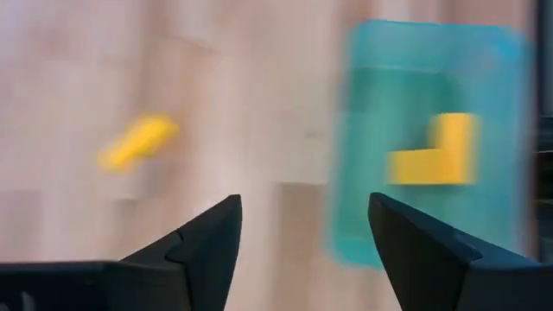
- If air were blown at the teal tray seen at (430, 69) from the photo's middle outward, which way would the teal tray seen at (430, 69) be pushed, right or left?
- Right
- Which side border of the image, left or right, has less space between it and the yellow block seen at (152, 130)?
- Left
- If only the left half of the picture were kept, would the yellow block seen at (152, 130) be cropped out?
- No
